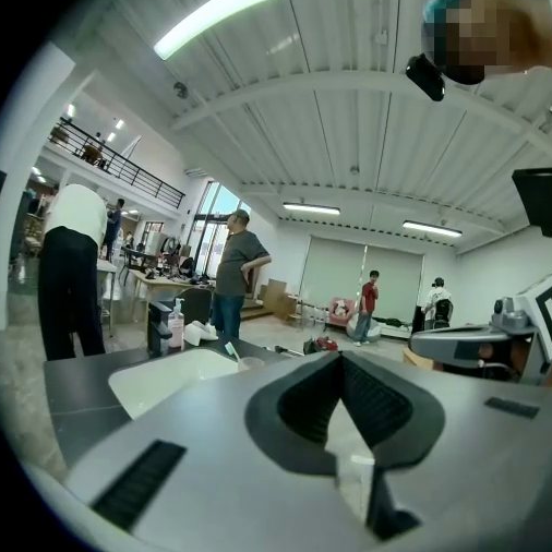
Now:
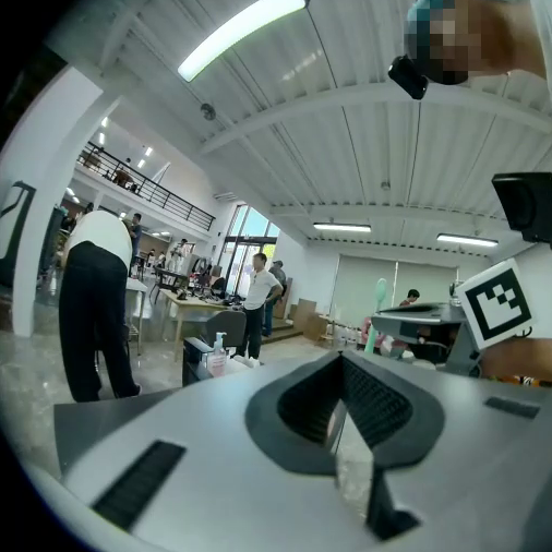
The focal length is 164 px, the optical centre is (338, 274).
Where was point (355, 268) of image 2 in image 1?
[324, 250]
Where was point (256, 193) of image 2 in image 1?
[227, 170]
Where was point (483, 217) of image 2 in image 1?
[449, 208]
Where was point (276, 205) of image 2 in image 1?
[246, 183]
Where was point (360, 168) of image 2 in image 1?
[330, 151]
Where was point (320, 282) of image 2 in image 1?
[290, 262]
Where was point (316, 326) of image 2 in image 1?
[286, 306]
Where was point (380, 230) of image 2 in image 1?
[349, 214]
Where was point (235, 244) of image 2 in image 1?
[204, 223]
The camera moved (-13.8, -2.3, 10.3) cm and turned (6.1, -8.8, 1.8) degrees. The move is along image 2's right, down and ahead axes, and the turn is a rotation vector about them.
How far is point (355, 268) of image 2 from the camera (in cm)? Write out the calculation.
In image 1: (324, 250)
Lens distortion: small
Corrected for the turn = (324, 250) rotated by (-6.1, 8.8, -1.8) degrees = (349, 268)
Parallax in x = 349 - 355 = -6 px, too small to triangulate
Depth by eye: about 449.6 cm
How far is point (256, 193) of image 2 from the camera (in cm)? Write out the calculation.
In image 1: (227, 170)
Lens distortion: too large to triangulate
Depth by eye: about 281.6 cm
